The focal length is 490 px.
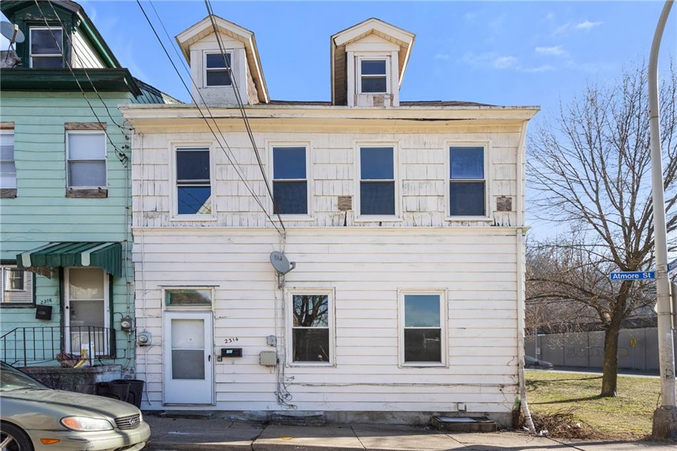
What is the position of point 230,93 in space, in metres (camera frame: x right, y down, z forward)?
(-2.38, -2.91, 10.88)

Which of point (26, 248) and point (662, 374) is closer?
point (662, 374)

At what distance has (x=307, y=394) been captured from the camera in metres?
9.96

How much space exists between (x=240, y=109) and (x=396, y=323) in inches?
213

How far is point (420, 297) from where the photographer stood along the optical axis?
1024 cm

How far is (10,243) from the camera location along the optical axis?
10.2 metres

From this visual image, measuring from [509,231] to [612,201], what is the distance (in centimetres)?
784

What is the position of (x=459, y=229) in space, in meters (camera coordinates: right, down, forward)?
(2.49, 0.09, 10.20)

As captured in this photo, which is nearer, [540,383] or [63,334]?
[63,334]

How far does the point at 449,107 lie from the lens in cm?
1006

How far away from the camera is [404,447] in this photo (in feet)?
26.0

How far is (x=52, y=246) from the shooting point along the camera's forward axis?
32.4 feet

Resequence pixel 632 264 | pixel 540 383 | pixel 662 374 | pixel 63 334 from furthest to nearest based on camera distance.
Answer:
pixel 540 383
pixel 632 264
pixel 63 334
pixel 662 374

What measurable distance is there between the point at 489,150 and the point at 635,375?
2272 cm

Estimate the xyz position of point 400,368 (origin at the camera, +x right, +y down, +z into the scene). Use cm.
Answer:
(125, 290, 1001)

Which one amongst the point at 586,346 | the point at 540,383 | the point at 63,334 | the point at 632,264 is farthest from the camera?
the point at 586,346

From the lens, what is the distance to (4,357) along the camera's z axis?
9969 mm

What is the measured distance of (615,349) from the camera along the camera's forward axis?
1599 centimetres

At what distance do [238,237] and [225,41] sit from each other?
14.5ft

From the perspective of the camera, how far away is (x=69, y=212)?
10.2m

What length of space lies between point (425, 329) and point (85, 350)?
693cm

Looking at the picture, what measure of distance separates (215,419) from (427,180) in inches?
253

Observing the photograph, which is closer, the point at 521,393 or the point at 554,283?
the point at 521,393
